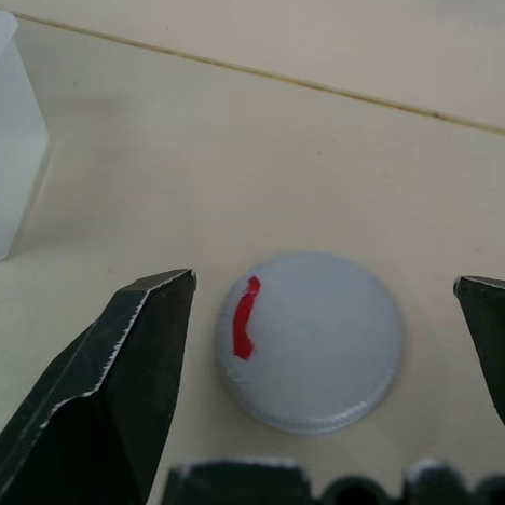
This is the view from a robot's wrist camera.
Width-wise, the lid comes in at 5 cm.
